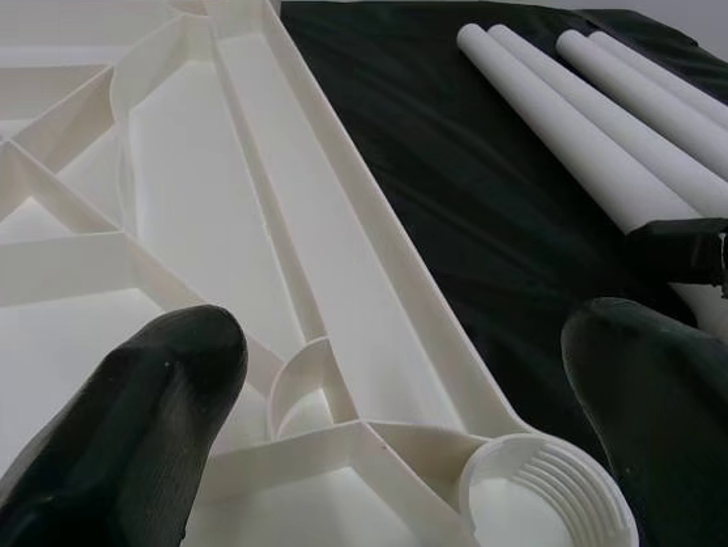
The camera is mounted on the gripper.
In this image, the depth of the round threaded socket near <548, 503> is roughly 16.7 centimetres.
Out of the point at <524, 514> and the point at <392, 176>, closest to the camera is the point at <524, 514>.
The camera is separated from the point at <656, 93> by 41.1 centimetres.
The segment joining the point at <195, 247> and the round threaded socket near <548, 503> has a length of 17.7 centimetres.
The camera sees the point at <195, 247> at a depth of 24.3 centimetres.
The point at <336, 13> sits 48.5 centimetres from the camera.
A string stretched from the point at <392, 176> to the point at <524, 514> would measure 20.6 centimetres.
The distance between the camera and the point at <49, 429> comes out to 6.1 centimetres.
